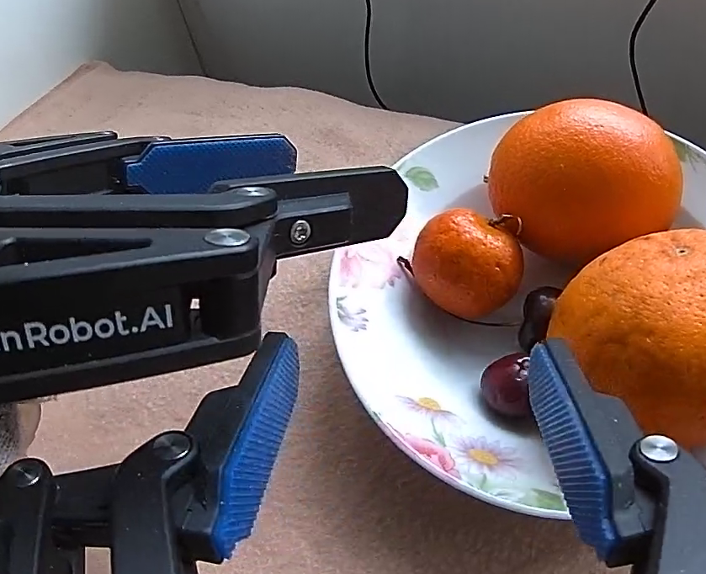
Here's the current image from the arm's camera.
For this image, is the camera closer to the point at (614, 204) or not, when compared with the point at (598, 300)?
no
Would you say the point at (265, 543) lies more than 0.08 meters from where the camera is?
yes
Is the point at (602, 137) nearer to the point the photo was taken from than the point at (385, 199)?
no
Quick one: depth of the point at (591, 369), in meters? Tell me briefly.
The camera depth at the point at (591, 369) is 0.123 meters.
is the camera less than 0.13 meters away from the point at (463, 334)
no
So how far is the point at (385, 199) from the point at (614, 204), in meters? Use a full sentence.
The estimated distance from the point at (614, 204) to the point at (385, 199) is 0.083 meters.
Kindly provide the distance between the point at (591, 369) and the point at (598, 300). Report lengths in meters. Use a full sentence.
Measured point to point, the point at (591, 369) and the point at (598, 300) are 0.018 meters apart.
